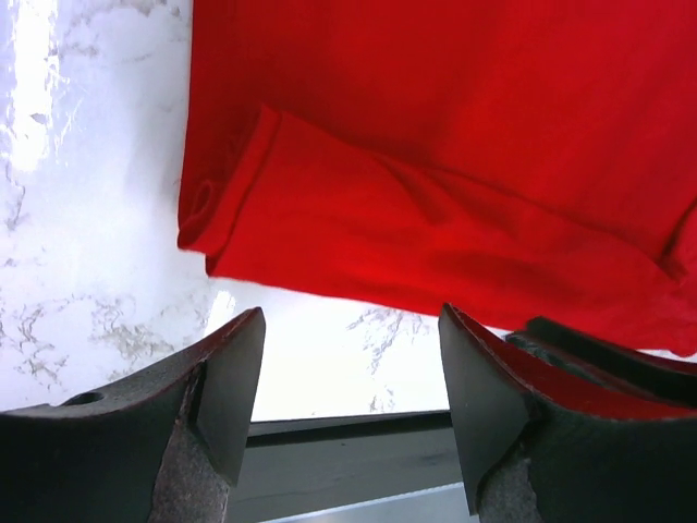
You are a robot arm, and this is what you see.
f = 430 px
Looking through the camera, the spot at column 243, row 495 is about 0.35 metres away.
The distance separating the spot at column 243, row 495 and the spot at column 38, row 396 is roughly 0.19 metres.
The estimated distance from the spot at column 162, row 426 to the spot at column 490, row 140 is 0.21 metres.
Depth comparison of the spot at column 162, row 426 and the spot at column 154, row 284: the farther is the spot at column 154, row 284.
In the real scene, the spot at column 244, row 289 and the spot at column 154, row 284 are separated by 0.05 metres, point to point.
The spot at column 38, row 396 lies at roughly 0.22 metres from the camera.
